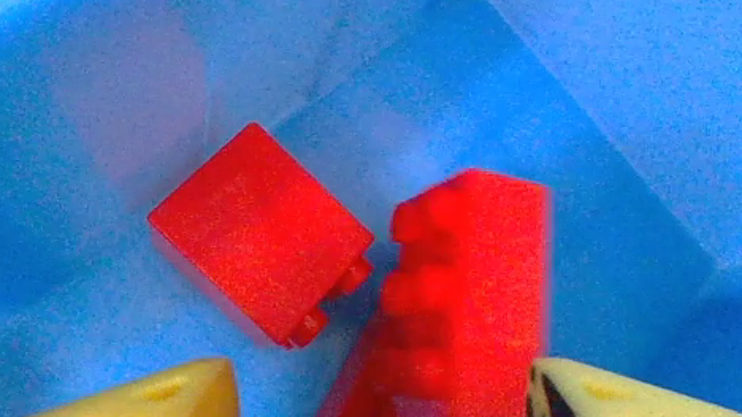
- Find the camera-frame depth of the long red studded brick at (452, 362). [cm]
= 11.3
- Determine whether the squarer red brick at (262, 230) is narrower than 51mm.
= yes
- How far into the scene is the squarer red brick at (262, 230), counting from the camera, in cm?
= 13.4
